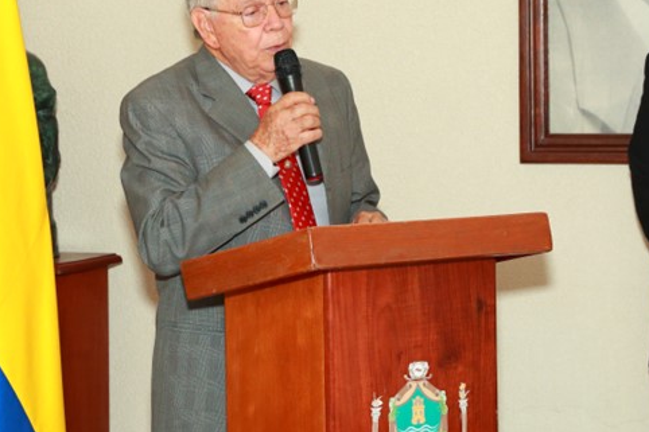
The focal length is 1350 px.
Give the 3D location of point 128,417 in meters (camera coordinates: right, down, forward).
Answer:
(-0.61, 0.63, 4.24)

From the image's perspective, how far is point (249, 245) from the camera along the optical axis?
85.1 inches

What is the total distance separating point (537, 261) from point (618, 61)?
629 mm

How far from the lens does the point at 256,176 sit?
7.98 ft

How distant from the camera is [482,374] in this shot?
7.43 ft

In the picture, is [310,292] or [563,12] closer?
[310,292]

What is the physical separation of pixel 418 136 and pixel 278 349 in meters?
1.86

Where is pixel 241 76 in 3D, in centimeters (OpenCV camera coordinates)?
(-17, -28, 270)

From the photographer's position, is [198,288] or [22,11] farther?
[22,11]

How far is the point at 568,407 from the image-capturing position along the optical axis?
3.96m

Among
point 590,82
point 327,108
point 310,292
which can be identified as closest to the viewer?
point 310,292

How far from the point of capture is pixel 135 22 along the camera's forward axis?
417 centimetres

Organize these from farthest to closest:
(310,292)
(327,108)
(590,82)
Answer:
(590,82), (327,108), (310,292)

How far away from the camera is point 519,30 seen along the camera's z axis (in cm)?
387

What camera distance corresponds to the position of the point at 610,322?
154 inches

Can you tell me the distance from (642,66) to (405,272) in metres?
1.88

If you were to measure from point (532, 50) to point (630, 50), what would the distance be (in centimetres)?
27

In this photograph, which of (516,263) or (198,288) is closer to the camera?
(198,288)

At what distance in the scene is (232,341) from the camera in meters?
2.35

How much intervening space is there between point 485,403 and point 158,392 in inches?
28.6

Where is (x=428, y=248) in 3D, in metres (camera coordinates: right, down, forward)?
(0.16, 0.05, 2.12)

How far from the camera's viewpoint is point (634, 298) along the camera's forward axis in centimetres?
388

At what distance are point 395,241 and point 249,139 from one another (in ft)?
1.71
